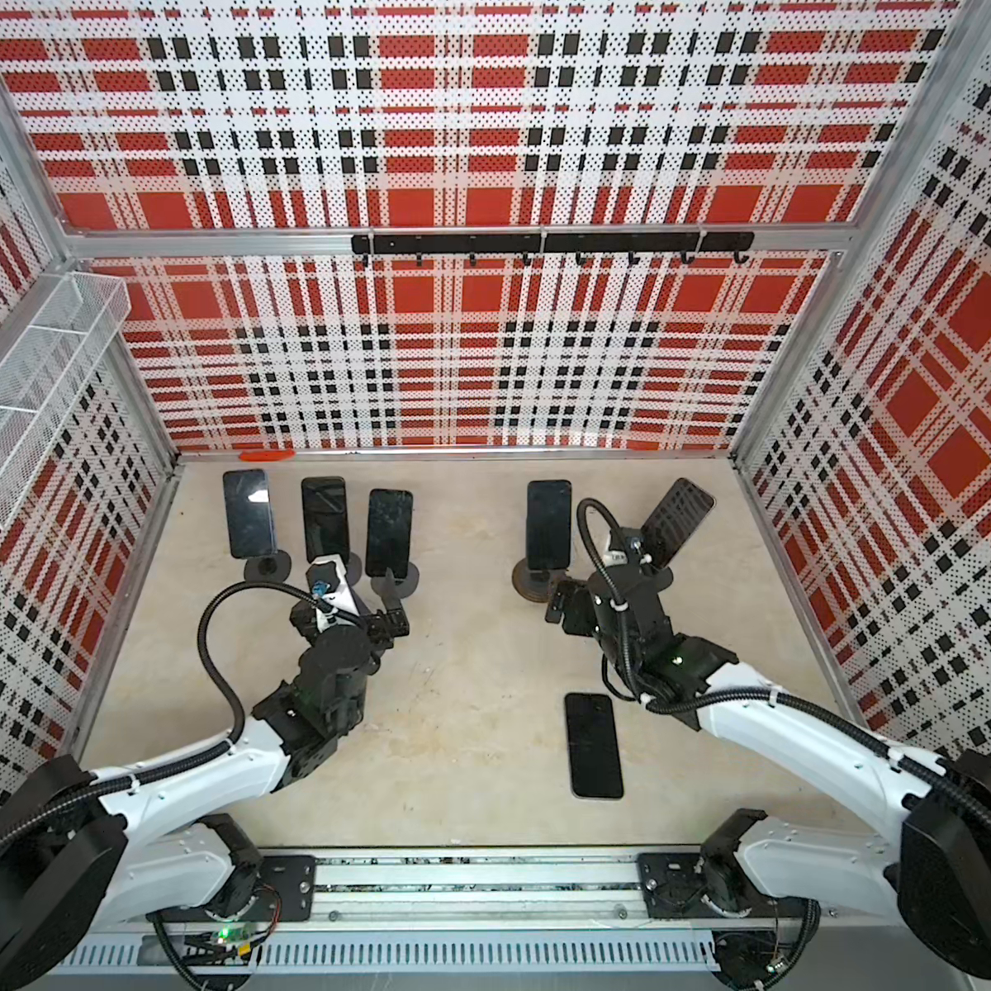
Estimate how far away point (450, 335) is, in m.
1.082
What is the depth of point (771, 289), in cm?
99.0
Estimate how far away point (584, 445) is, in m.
1.269
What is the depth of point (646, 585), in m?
0.620
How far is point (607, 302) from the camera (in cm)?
102.5
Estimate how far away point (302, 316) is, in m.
1.039
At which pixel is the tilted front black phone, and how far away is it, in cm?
(595, 761), 84.3 cm
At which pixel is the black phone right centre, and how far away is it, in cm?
(539, 495), 93.8 cm
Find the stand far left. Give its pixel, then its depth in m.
(263, 571), 1.052 m
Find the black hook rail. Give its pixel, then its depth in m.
(686, 244), 0.894 m
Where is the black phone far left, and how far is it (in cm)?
(241, 486), 99.4 cm
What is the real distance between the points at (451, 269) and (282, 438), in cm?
51.0
